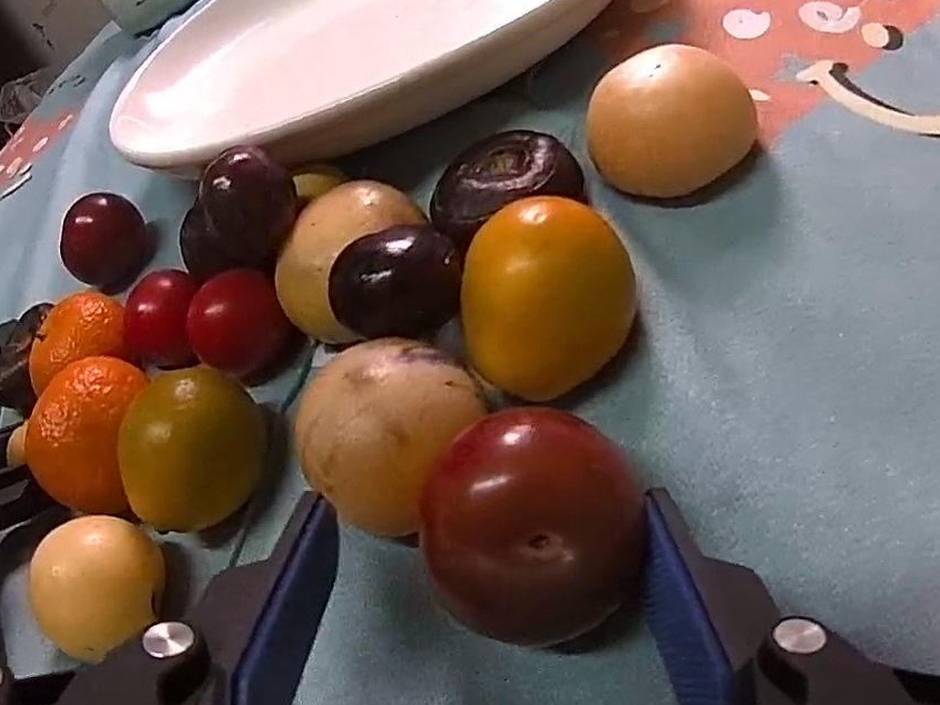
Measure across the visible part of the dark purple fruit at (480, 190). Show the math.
True size: about 4.0 cm
Opposite edges: (428, 211), (572, 153)
Apparent size = sqrt((572 - 428)^2 + (211 - 153)^2) = 155 px
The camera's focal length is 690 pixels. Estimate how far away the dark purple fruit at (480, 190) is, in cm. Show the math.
Distance = focal length * true size / apparent size = 690 * 4.0 / 155 = 17.8 cm
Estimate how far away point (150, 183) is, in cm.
31.2
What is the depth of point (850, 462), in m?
0.113
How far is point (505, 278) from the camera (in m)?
0.133
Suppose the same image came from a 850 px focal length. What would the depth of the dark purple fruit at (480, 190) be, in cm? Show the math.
Distance = focal length * true size / apparent size = 850 * 4.0 / 155 = 21.9 cm
